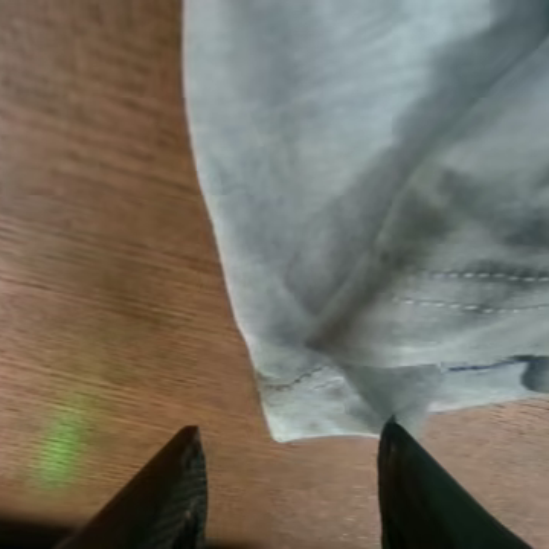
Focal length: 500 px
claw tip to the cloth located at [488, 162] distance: 6.3 cm
